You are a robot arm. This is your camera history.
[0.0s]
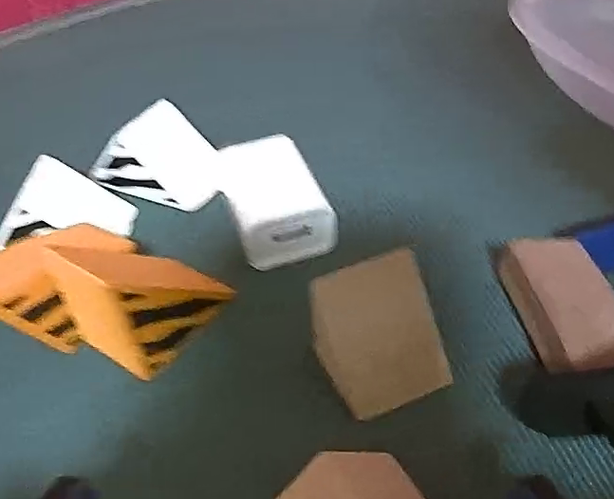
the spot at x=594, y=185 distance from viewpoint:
22.6 cm
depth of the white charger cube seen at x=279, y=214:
18.4 cm
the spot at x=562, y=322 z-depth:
14.0 cm
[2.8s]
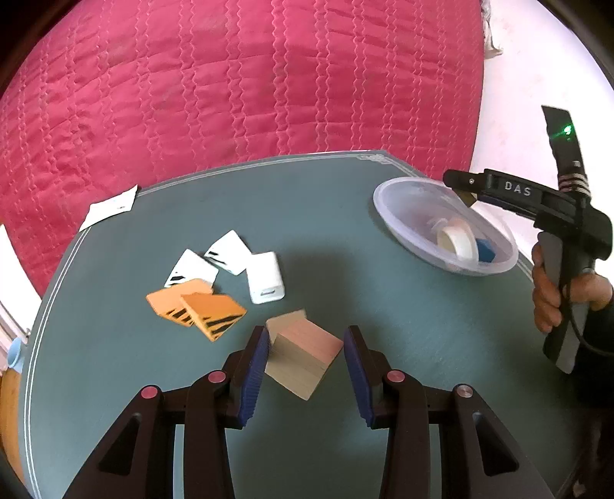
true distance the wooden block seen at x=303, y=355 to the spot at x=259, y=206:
28.0 cm
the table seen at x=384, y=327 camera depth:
19.7 cm
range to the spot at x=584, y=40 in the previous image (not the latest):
32.6 cm
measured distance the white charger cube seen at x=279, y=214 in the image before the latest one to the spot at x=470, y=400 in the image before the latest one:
8.1 cm
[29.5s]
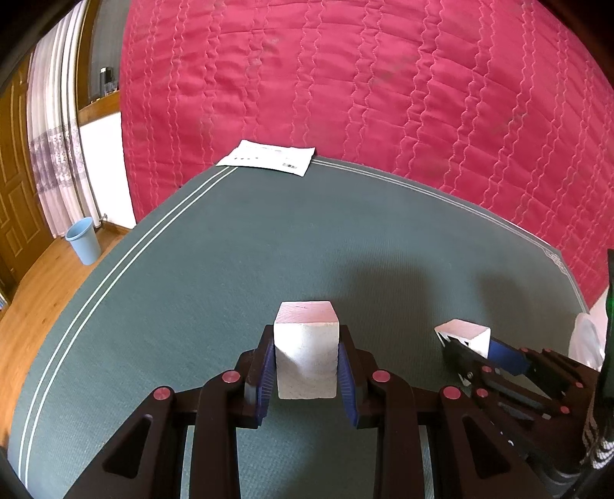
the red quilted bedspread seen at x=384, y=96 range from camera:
30.5 cm
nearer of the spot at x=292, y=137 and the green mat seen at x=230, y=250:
the green mat seen at x=230, y=250
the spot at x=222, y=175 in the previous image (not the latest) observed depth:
43.6 cm
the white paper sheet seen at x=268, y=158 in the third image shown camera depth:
35.5 cm
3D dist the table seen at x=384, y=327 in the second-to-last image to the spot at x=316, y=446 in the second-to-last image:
11.6 cm
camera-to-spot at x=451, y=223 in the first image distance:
20.9 cm
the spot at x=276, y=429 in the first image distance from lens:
14.9 cm
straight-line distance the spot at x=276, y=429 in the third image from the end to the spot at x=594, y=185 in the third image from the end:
16.9 cm
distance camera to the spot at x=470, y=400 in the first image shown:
15.2 cm
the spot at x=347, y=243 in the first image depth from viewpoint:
20.3 cm
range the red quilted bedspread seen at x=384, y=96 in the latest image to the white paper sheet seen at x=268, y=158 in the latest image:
22.6 cm
